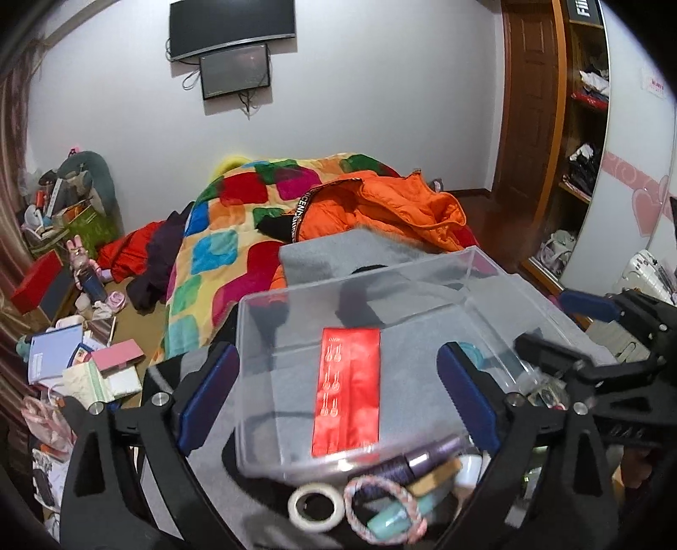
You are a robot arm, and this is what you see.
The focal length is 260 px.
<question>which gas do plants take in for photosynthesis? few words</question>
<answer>Carbon dioxide</answer>
<question>what is distance of the flat red packet at x=347, y=389 to the camera</question>
<answer>Approx. 210 mm.</answer>
<question>the surface at x=247, y=380 or the surface at x=250, y=241 nearer to camera</question>
<answer>The surface at x=247, y=380.</answer>
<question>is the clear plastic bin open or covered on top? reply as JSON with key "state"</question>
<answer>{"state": "open"}</answer>
<question>Determine whether the surface at x=430, y=364 or the patchwork quilt at x=237, y=236 is closer to the camera.</question>
<answer>The surface at x=430, y=364.</answer>
<question>Is the separation between the surface at x=383, y=188 and the camera under 800 mm?</question>
<answer>Yes.</answer>
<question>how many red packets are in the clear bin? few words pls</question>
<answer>Just one</answer>
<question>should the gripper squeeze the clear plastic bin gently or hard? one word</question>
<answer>Gently</answer>
